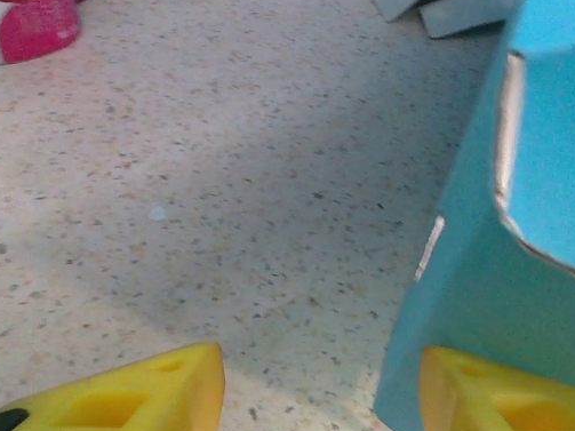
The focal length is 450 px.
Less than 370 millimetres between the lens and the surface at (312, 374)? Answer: yes
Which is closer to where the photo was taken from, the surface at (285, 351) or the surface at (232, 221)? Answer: the surface at (285, 351)
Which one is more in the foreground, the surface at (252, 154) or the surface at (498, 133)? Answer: the surface at (498, 133)
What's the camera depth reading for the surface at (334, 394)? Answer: approx. 163 millimetres
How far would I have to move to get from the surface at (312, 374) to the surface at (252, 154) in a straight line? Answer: approx. 107 millimetres
